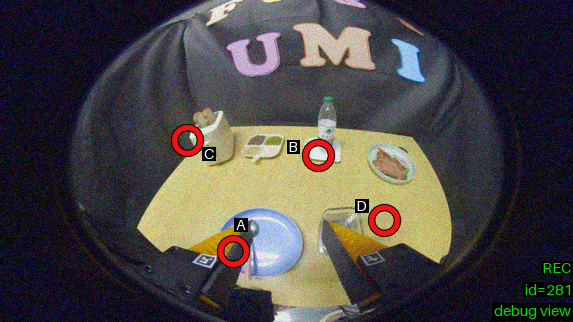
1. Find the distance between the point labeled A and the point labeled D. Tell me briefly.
Straight line: 37.9 cm.
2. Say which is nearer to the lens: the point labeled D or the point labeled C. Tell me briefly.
The point labeled D is closer to the camera.
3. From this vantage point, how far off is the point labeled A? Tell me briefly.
Maybe 8.2 cm.
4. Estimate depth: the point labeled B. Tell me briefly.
Roughly 51.2 cm from the viewpoint.
